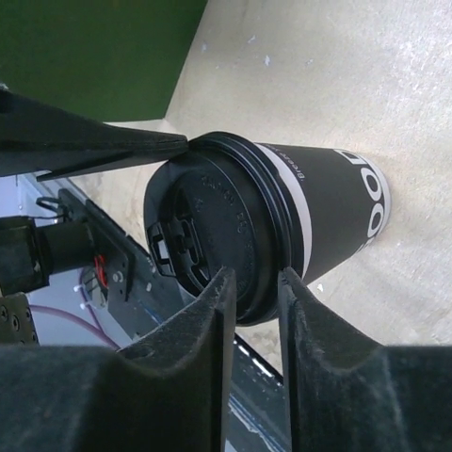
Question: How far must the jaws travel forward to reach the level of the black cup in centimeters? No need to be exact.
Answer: Roughly 2 cm.

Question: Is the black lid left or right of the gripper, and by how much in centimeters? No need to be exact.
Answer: Left: 2 cm.

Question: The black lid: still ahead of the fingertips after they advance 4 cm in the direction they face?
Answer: Nope.

